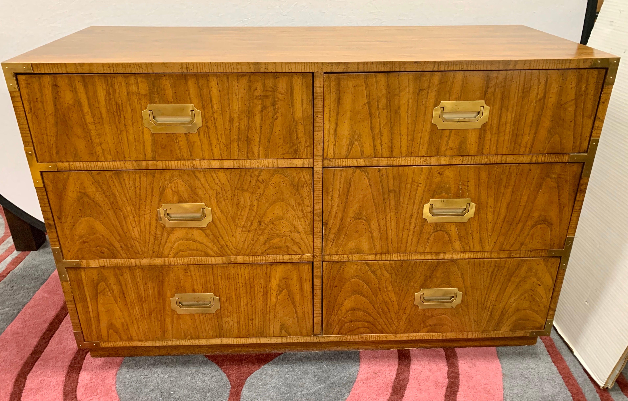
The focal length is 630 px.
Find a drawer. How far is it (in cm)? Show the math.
Location: (126, 99)
Edge pixels: (28, 116), (309, 116)
Span in pixels = 309 − 28 = 281 px
True span ≈ 54.6 cm
Distance from the camera = focal length × true span ÷ span in pixels = 630 × 54.6 ÷ 281 = 122.4 cm
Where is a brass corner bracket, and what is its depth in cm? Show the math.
Location: (586, 157)
Edge pixels: (582, 176), (596, 137)
Span in pixels = √((596 − 582)² + (176 − 137)²) = 41 px
True span ≈ 8.3 cm
Distance from the camera = focal length × true span ÷ span in pixels = 630 × 8.3 ÷ 41 = 127.5 cm
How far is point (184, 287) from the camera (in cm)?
138.3
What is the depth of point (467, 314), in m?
1.44
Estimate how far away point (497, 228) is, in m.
1.34
